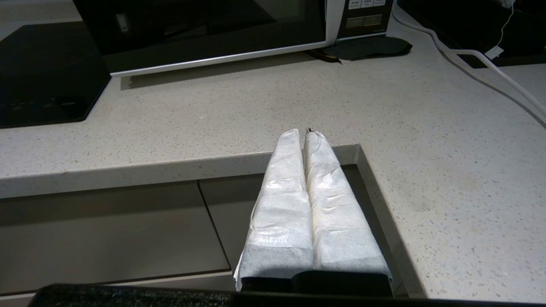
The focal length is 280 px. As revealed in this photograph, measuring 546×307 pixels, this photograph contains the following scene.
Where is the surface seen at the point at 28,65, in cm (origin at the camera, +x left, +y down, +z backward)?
(48.8, -17.6, -53.9)

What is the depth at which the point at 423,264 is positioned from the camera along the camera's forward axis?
0.238 m

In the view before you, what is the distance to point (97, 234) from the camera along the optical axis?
464 millimetres

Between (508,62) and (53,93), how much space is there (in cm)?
78.7

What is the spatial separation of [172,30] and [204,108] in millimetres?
128

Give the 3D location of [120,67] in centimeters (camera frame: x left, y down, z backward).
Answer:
(24.3, -13.8, -43.2)

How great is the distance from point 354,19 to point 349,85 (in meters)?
0.120

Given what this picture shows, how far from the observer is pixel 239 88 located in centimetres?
45.5

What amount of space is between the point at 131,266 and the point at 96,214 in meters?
0.197

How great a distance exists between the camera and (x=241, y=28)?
0.435 meters

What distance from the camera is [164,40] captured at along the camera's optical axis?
0.421m

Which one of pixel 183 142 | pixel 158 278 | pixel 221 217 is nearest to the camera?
pixel 183 142

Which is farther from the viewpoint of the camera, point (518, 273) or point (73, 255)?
point (73, 255)

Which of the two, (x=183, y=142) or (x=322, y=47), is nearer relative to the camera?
(x=183, y=142)

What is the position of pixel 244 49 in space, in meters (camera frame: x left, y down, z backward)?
(0.049, -0.175, -0.458)

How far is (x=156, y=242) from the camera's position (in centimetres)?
50.2

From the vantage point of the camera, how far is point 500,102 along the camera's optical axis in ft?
1.307

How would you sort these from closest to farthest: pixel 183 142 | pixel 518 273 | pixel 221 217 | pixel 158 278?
pixel 518 273, pixel 183 142, pixel 221 217, pixel 158 278

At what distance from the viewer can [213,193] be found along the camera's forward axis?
41.5 cm

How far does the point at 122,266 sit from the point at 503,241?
24.66 inches

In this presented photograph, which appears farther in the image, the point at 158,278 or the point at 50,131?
the point at 158,278

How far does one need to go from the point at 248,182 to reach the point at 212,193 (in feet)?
0.214

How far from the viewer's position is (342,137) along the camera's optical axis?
0.361m
